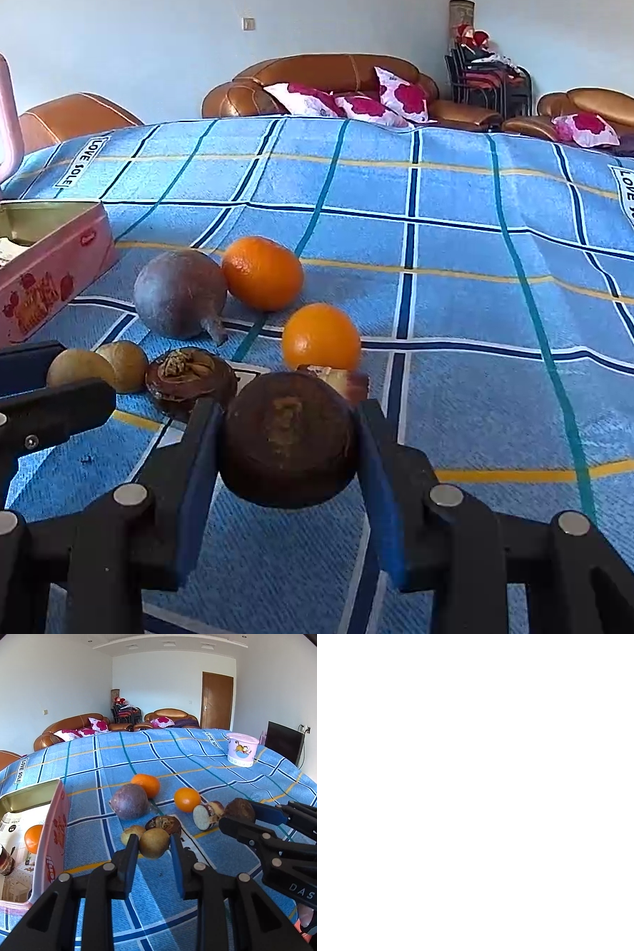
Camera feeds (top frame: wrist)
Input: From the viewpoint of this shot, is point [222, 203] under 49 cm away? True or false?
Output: true
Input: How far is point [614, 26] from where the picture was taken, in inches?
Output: 97.9 in
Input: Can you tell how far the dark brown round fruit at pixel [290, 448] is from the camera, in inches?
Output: 4.0 in
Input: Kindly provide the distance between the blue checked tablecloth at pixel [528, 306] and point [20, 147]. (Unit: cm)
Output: 51.4 cm
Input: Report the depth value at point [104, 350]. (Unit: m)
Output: 0.183 m
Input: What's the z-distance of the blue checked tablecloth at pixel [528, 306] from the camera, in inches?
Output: 9.5 in
